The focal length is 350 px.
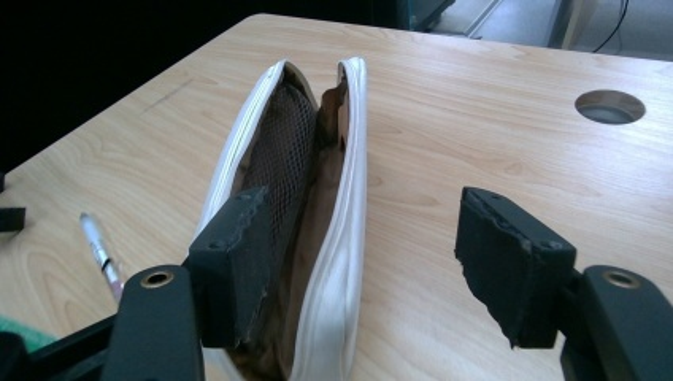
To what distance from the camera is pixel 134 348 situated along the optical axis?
5.1cm

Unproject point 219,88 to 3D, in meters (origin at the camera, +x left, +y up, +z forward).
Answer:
(0.153, 0.135, 0.454)

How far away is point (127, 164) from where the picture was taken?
38.2cm

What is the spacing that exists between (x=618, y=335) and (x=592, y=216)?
225 millimetres

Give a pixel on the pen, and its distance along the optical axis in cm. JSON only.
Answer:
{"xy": [99, 251], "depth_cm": 29.1}

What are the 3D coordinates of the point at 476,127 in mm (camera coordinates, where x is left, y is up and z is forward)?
(-128, 57, 312)

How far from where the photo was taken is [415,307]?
8.56 inches

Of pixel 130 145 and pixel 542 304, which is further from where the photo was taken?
pixel 130 145

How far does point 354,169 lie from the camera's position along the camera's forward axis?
158mm

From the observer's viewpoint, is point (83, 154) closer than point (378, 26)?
Yes

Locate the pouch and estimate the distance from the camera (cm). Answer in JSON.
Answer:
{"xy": [310, 183], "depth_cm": 29.0}

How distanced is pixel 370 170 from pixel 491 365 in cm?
17.1

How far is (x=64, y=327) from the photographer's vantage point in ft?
0.851

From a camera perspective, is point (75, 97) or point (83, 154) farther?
point (75, 97)

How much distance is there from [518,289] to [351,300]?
68 mm

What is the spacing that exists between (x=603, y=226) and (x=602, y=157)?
2.62 inches

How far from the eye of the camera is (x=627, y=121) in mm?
292

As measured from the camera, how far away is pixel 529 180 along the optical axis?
0.264 meters

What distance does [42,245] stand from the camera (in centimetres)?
32.4
